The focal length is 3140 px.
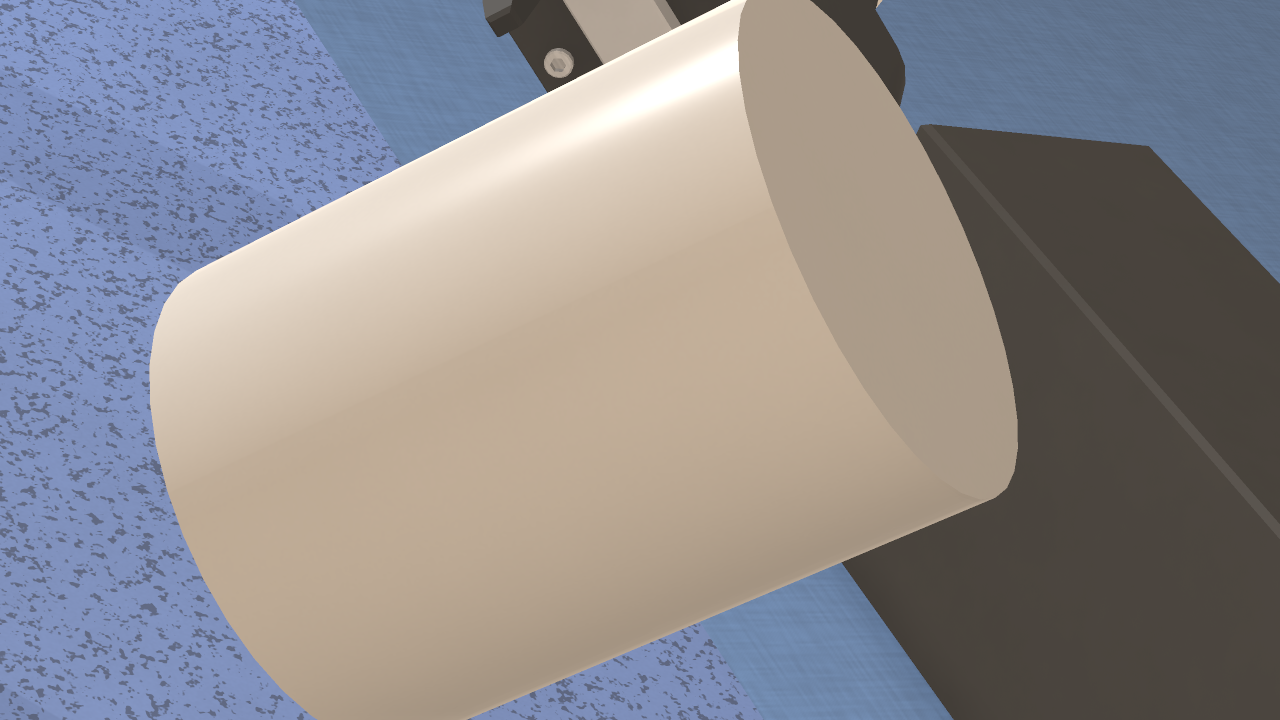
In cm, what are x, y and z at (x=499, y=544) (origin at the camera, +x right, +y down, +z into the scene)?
(-1.9, 2.4, 41.5)

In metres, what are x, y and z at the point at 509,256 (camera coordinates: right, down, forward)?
(-0.017, -0.014, 0.410)

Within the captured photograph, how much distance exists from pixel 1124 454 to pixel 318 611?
4.899ft

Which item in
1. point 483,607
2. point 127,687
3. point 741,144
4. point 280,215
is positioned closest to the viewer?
point 741,144

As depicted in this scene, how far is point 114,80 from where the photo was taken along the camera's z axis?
0.69 meters

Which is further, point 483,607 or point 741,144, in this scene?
point 483,607

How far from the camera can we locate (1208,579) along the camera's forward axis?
1.82 metres

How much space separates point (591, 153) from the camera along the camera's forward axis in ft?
1.34

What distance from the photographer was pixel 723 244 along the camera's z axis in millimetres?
395

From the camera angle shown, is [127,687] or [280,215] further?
[280,215]

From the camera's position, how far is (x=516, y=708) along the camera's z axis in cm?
55.2

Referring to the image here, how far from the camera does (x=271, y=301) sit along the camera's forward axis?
0.43 m

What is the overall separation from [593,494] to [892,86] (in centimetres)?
17.5

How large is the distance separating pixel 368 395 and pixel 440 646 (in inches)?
1.47

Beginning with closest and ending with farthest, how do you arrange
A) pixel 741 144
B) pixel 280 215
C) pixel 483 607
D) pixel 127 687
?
1. pixel 741 144
2. pixel 483 607
3. pixel 127 687
4. pixel 280 215

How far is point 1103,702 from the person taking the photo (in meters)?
1.89

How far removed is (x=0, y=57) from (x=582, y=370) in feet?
1.01

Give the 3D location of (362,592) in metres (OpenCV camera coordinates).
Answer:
(-0.037, 0.031, 0.422)

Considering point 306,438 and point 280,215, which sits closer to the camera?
point 306,438

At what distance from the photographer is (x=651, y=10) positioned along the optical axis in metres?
0.51

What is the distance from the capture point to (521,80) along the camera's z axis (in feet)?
8.36

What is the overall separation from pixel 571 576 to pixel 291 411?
0.143ft
